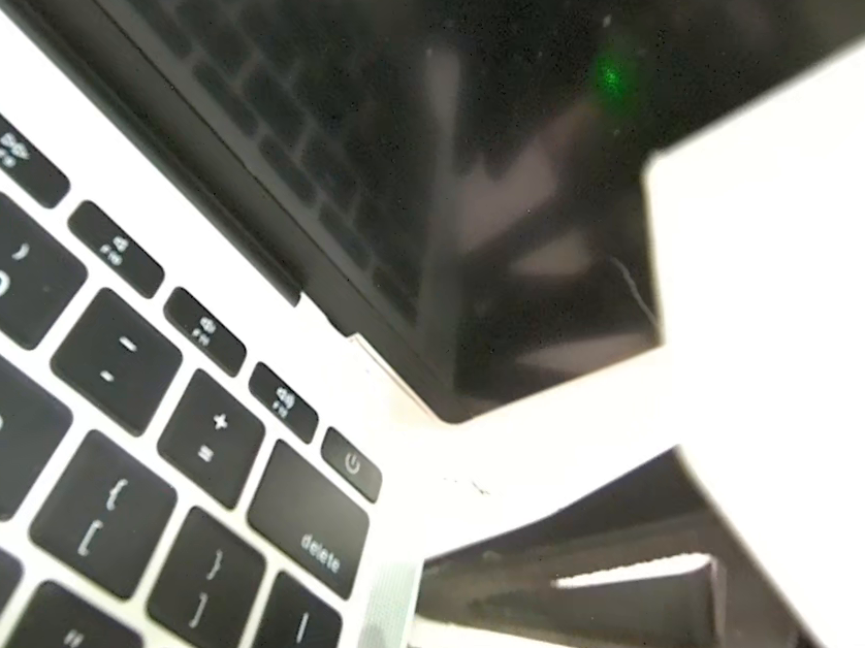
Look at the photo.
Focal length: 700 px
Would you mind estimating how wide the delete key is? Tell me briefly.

Looks like 1.5 cm.

